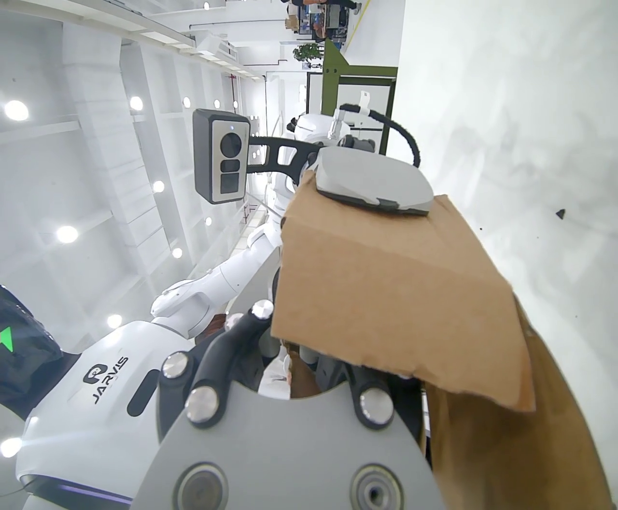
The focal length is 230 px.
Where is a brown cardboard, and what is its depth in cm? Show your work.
Location: (398, 294)
Opposite edges: (283, 249), (516, 312)
Span in pixels = sqrt((516 - 283)**2 + (312 - 249)**2) = 241 px
Real span ~ 7.4 cm
Distance = focal length * real span / span in pixels = 230 * 7.4 / 241 = 7.1 cm
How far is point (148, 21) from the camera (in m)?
2.83
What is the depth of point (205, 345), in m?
0.08
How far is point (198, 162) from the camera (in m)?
0.18
